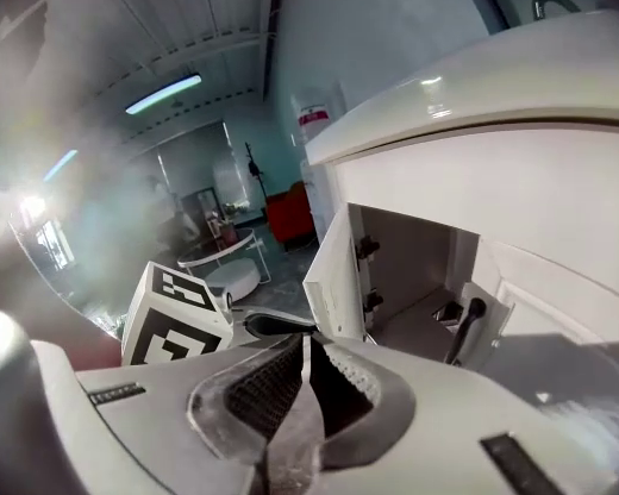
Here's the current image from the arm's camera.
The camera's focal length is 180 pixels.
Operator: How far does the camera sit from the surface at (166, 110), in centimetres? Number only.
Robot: 231.5
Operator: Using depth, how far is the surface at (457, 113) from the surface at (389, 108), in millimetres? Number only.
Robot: 68
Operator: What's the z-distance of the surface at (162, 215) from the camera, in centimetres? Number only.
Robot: 259.3
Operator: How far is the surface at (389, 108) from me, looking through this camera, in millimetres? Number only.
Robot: 134
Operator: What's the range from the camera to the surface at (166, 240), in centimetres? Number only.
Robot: 239.2
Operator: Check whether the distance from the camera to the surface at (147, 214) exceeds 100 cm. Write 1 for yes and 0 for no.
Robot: 1
